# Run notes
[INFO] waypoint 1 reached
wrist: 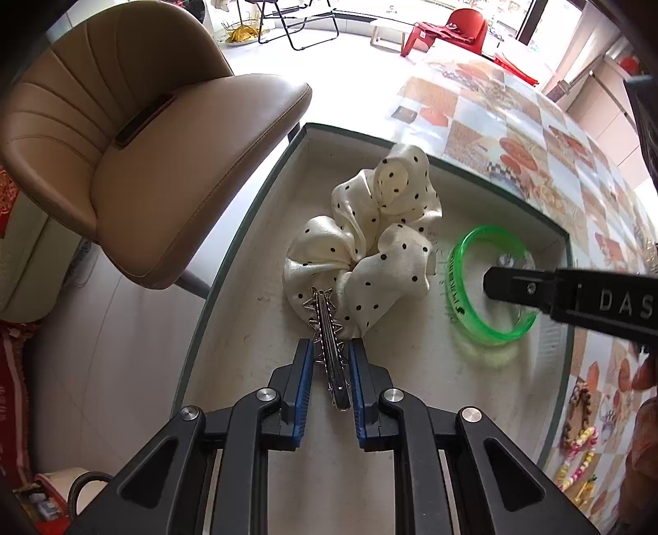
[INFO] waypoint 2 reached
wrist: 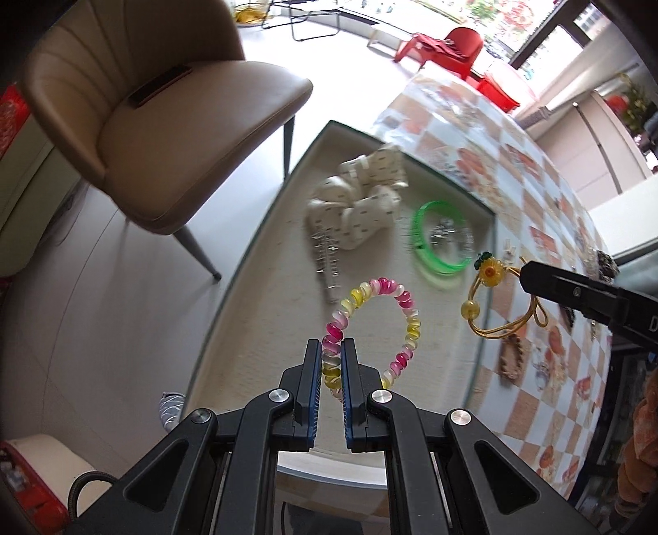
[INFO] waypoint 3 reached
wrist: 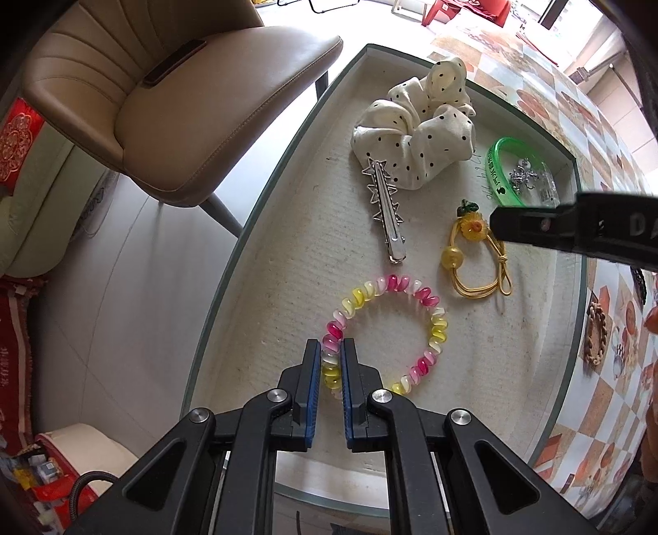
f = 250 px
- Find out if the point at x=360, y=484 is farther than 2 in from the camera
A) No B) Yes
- B
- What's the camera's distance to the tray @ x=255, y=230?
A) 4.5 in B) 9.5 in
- A
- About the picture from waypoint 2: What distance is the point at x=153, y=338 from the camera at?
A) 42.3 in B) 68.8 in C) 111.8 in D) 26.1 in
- D
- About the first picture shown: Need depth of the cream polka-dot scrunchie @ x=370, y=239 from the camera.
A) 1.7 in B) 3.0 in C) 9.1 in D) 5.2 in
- D
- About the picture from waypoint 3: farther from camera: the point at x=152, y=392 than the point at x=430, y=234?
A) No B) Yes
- B
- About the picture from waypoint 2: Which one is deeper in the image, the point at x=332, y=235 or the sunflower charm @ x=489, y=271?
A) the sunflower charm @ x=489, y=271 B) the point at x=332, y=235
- B
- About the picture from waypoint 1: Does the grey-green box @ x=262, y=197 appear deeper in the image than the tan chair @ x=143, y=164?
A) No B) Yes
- A
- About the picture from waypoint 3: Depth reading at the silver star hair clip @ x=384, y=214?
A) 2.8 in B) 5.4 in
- B
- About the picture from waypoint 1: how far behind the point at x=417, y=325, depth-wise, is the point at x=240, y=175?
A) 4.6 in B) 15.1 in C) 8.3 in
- C
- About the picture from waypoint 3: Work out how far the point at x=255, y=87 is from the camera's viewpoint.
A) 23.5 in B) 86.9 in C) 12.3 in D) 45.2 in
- C
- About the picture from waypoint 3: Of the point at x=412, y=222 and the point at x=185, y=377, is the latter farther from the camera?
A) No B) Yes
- B
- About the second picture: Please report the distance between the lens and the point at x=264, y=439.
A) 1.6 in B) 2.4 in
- B
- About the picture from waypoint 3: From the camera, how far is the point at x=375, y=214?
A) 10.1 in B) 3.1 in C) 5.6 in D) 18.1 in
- C
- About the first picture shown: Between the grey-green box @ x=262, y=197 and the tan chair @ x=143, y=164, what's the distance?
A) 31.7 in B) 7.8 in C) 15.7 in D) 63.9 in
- C
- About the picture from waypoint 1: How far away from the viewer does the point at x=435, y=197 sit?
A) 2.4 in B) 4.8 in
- B
